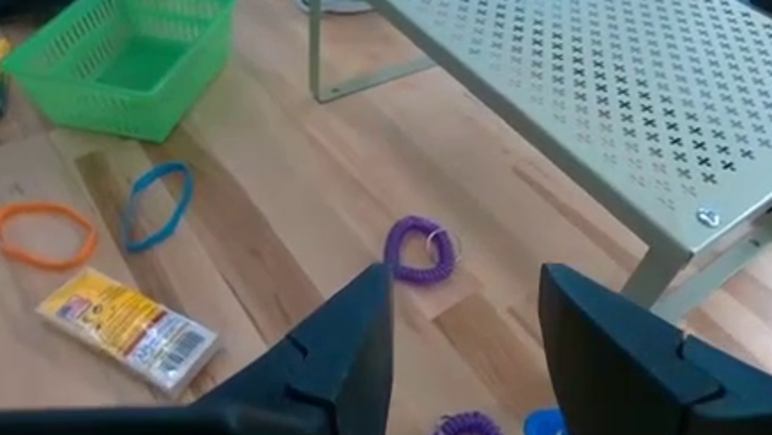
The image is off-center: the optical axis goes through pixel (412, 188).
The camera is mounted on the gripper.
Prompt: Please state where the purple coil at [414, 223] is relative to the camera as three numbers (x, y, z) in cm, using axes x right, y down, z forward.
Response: (-0.6, 2.6, 39.1)

